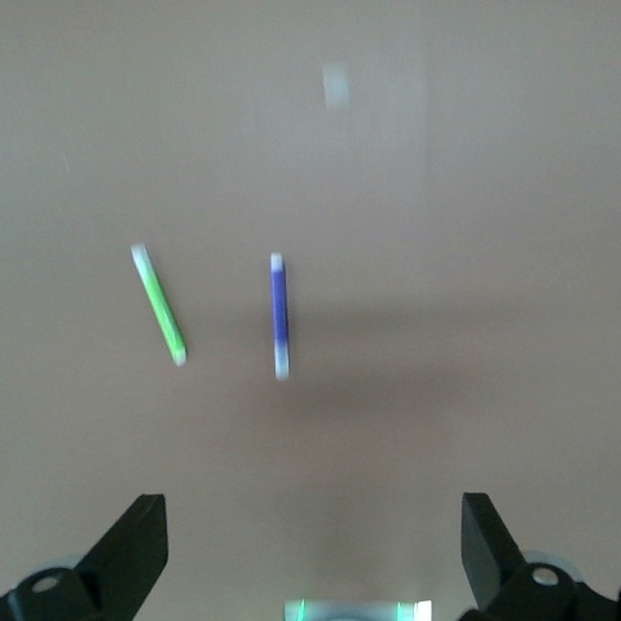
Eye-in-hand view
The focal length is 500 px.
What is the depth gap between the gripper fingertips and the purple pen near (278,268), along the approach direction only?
In the pointing direction, the distance still to close between the jaws and the purple pen near (278,268) is 39.7 centimeters.
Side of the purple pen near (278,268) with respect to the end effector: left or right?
The lateral correction needed for the purple pen near (278,268) is to the left.
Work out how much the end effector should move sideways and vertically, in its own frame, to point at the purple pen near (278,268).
In the end effector's frame, pointing the fingers straight at the purple pen near (278,268) calls for a shift of 6.5 centimeters to the left and 8.0 centimeters up.
